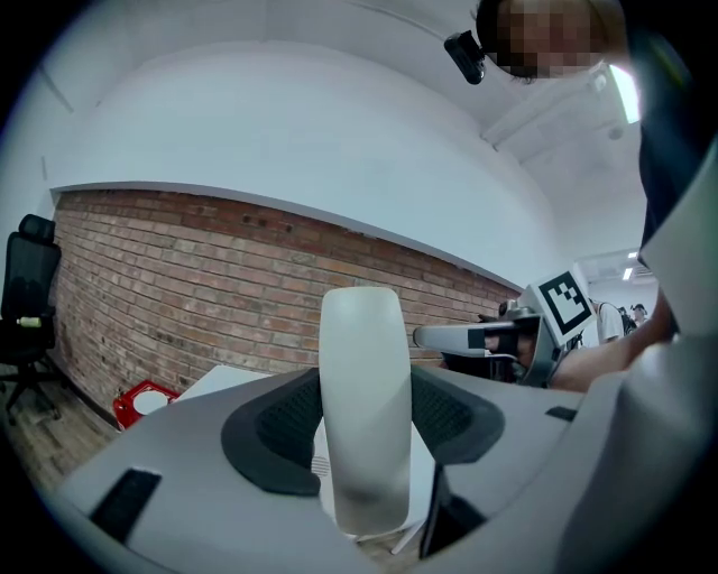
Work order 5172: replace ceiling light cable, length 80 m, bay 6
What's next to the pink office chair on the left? The office chair on the left is black, not pink, and it stands next to a brick wall.
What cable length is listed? 80 m
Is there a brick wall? Yes, there is.
Can you tell how much farther the camera is from the spot at pixel <340, 182> than from the white handset near <364, 404>? Measure in inches. Format: JSON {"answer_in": 21.3}
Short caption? Gripper holding a long white object
